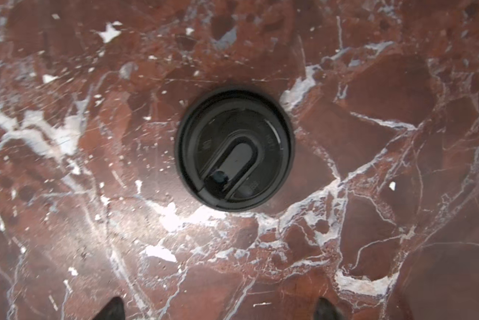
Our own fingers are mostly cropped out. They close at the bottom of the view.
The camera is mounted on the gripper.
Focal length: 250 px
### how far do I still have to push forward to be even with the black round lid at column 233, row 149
0.096 m

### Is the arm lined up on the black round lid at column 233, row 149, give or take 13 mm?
No

